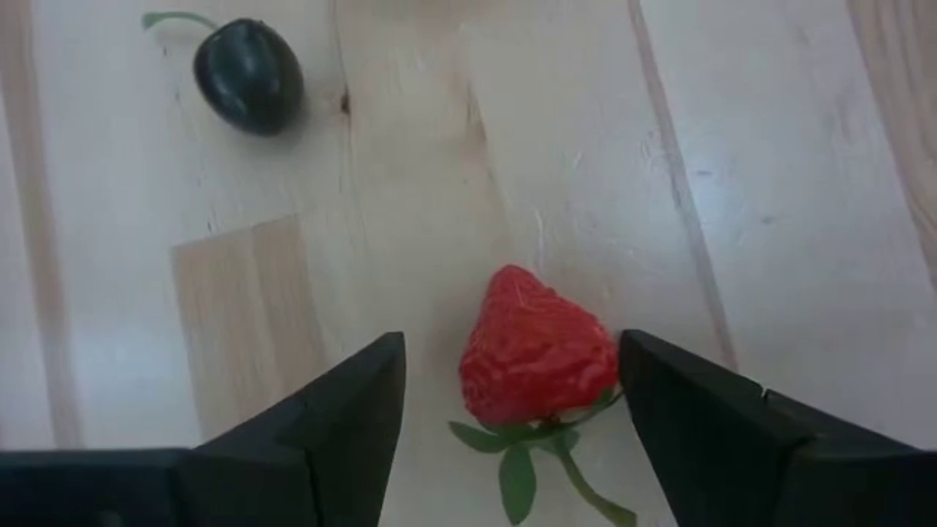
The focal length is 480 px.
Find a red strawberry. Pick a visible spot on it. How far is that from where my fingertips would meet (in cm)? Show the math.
Where the fingertips would meet: at (516, 348), depth ≈ 10.9 cm
Red strawberry: at (538, 368), depth ≈ 8.4 cm
Ahead = object depth − fingertip depth = 8.4 − 10.9 = -2.5 cm
Right of the fingertips ≈ 0.1 cm
Down from the fingertips ≈ -0.1 cm
Straight-line distance = √(ahead² + right² + down²) = √((-2.5)² + 0.1² + (-0.1)²) = 2.5 cm
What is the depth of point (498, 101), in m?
0.12
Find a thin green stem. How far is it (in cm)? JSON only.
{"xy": [151, 22], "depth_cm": 13.1}
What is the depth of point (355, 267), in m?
0.12
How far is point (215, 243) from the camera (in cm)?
12.6
